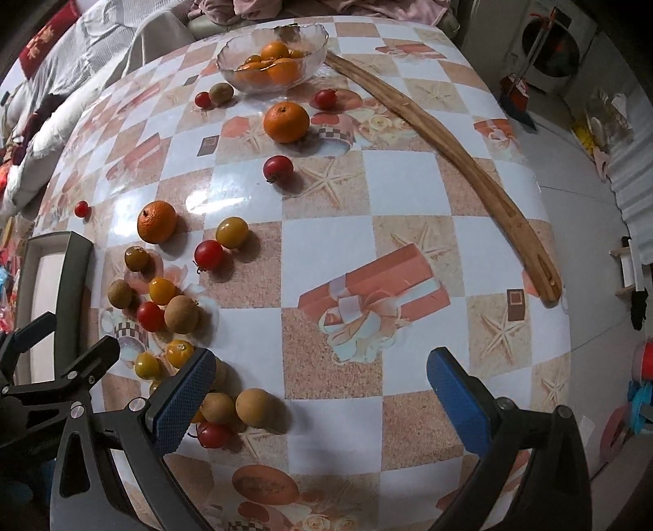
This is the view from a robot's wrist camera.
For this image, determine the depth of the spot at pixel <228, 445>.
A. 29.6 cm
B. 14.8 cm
B
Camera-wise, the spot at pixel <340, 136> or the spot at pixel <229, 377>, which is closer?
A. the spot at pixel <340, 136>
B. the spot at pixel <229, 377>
B
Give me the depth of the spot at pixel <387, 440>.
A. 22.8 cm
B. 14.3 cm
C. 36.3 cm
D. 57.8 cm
B
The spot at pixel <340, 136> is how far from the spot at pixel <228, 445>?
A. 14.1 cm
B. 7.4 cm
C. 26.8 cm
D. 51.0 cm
C
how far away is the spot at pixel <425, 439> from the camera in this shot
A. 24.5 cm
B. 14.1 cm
B
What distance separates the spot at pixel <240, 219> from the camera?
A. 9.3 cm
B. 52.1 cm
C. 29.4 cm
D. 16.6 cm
D
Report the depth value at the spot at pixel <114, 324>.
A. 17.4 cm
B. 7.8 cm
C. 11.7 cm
A
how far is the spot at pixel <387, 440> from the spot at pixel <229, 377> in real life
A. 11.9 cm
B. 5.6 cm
A
